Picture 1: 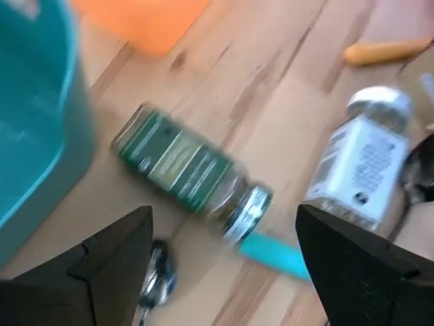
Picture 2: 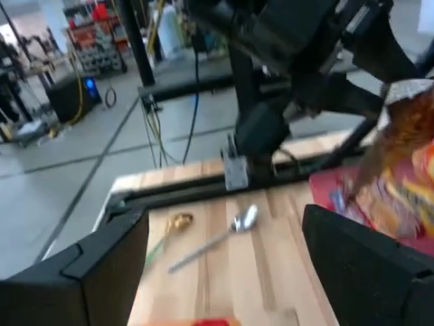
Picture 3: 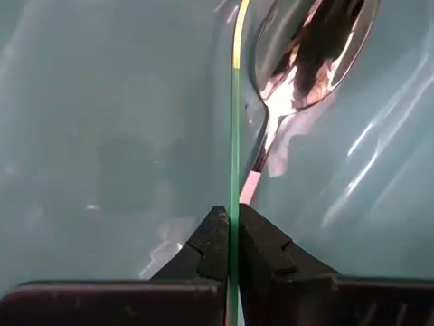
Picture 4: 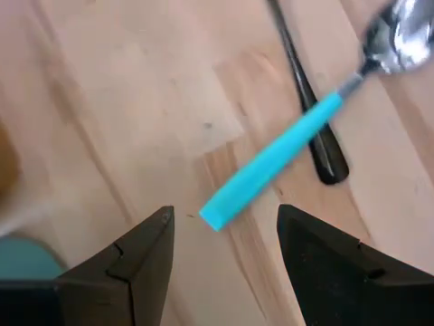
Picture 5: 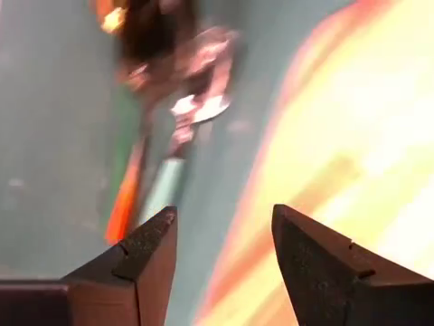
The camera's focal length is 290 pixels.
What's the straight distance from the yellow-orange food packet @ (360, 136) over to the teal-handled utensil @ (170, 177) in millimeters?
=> 149 mm
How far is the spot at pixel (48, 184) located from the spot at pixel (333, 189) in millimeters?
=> 213 mm
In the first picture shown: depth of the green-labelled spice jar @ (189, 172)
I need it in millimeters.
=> 187 mm
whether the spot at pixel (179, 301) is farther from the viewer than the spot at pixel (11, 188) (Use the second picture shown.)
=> no
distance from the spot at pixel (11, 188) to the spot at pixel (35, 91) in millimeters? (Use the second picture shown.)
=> 2471 mm
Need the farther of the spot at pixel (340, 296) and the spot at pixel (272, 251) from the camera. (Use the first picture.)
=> the spot at pixel (272, 251)
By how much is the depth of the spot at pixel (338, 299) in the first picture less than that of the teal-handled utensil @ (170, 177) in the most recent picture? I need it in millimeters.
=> 128 mm
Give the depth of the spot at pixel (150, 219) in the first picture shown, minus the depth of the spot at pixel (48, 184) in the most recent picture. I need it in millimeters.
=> -95 mm
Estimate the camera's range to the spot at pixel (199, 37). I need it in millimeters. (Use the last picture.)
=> 194 mm
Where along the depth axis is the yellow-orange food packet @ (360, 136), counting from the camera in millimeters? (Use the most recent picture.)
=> 233 mm
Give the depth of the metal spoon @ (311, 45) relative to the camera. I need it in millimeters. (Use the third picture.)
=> 114 mm
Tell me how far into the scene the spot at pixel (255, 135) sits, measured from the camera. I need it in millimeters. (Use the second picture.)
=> 213 mm
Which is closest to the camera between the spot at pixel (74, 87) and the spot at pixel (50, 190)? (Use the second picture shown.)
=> the spot at pixel (50, 190)
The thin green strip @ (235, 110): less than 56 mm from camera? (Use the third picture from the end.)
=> no
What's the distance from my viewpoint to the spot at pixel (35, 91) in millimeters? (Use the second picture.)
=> 4863 mm
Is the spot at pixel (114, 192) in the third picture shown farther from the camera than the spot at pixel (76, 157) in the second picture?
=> no
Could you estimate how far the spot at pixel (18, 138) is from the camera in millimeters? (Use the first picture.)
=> 214 mm
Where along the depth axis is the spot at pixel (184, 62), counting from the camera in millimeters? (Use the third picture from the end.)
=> 115 mm
